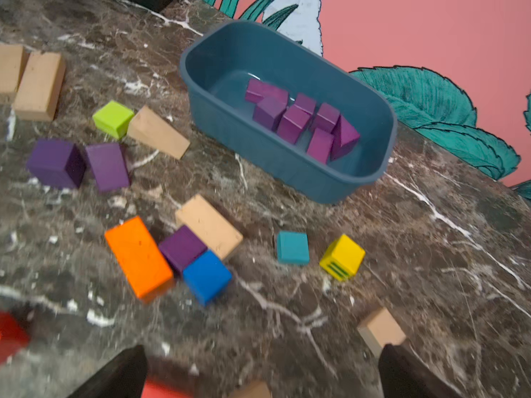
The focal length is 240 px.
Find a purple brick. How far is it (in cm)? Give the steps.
Location: (55, 163)
Edges: (50, 186), (62, 140)
Size in the image = √((62 - 50)² + (186 - 140)²) = 48 px
Actual size ≈ 4.1 cm
Distance = focal length · actual size / size in the image = 240 · 4.1 / 48 = 20.5 cm
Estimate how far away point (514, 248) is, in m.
0.34
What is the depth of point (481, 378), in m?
0.25
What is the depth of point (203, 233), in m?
0.21
